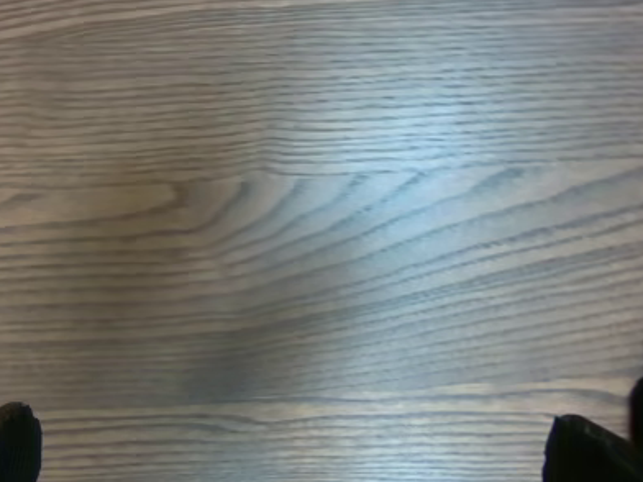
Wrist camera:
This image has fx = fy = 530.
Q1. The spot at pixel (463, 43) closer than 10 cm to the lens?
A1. No.

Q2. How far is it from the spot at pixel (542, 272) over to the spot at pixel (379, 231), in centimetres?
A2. Looks like 9.2 cm.

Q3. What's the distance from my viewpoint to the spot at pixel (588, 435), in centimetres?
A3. Estimated at 8.6 cm.

